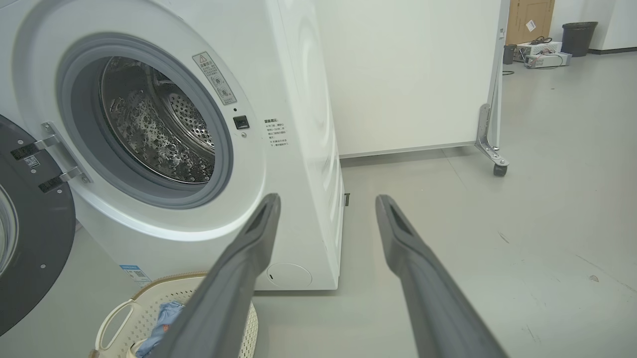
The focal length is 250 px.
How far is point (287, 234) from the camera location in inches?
18.65

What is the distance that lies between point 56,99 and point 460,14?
3.292 feet

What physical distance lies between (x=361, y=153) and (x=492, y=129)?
504mm

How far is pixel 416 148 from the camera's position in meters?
0.98

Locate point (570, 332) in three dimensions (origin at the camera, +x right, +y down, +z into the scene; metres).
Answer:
(0.470, 0.286, 0.419)

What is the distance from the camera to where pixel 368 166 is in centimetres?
106.7

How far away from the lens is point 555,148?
90.4 centimetres

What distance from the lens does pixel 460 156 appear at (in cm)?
99.2

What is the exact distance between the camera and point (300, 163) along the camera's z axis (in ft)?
1.27

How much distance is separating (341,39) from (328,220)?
610mm

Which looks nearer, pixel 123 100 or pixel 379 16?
pixel 123 100

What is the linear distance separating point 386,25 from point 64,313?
127.7 cm

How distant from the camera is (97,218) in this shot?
51.3cm

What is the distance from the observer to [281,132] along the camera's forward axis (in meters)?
0.36

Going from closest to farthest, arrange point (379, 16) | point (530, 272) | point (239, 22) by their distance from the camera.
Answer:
point (239, 22) → point (530, 272) → point (379, 16)

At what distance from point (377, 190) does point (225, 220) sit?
1.896 ft

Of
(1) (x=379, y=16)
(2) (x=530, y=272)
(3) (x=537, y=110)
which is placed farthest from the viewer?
(3) (x=537, y=110)

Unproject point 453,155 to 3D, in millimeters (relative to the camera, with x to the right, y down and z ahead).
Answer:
(571, -89, 1009)

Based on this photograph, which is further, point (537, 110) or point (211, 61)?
point (537, 110)

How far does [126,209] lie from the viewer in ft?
1.68

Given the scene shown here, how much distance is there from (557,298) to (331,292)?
470 mm

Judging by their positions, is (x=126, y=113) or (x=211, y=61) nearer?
(x=211, y=61)

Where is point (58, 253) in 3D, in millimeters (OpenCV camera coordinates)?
(-477, 144, 441)
